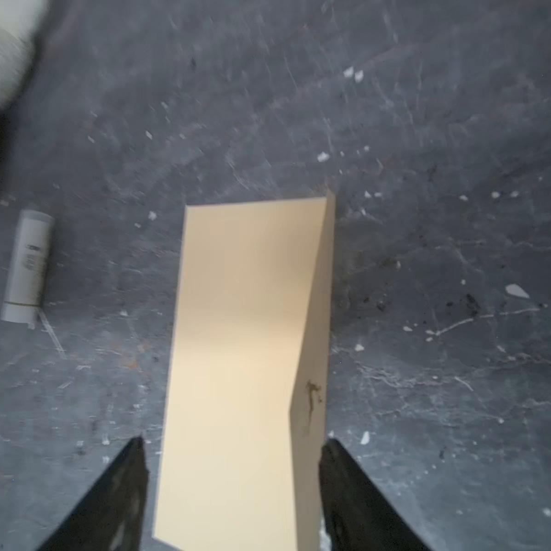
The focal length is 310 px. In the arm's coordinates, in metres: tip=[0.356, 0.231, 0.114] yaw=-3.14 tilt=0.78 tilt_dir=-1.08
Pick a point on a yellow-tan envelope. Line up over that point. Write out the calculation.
Yellow-tan envelope: at (243, 334)
Going straight down, the gripper lands at: (303, 398)
Offset right in the image ≈ -0.038 m
Offset up in the image ≈ 0.035 m
Image right, in the arm's axes = (cos(yaw), sin(yaw)) = (cos(-3.14), sin(-3.14)) = (-1.000, -0.002)
Image up, in the arm's axes = (-sin(yaw), cos(yaw)) = (0.002, -1.000)
Move = offset right × image right + offset up × image up = -0.038 × (-1.000, -0.002) + 0.035 × (0.002, -1.000) = (0.038, -0.035) m
New position = tip + move = (0.356, 0.231) + (0.038, -0.035) = (0.394, 0.196) m
Length of the move = √(0.038² + (-0.035)²) = 0.052 m
Lined up before moving (within 0.02 m)? 0.052 ≥ 0.02, so no
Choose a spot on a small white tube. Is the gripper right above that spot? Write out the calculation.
Small white tube: at (28, 267)
Going straight down, the gripper lands at: (303, 398)
Offset right in the image ≈ -0.242 m
Offset up in the image ≈ 0.095 m
Image right, in the arm's axes = (cos(yaw), sin(yaw)) = (cos(-3.14), sin(-3.14)) = (-1.000, -0.002)
Image up, in the arm's axes = (-sin(yaw), cos(yaw)) = (0.002, -1.000)
Move = offset right × image right + offset up × image up = -0.242 × (-1.000, -0.002) + 0.095 × (0.002, -1.000) = (0.242, -0.095) m
New position = tip + move = (0.356, 0.231) + (0.242, -0.095) = (0.598, 0.136) m
Length of the move = √(0.242² + (-0.095)²) = 0.260 m
Lined up (within 0.02 m)? 0.260 ≥ 0.02, so no
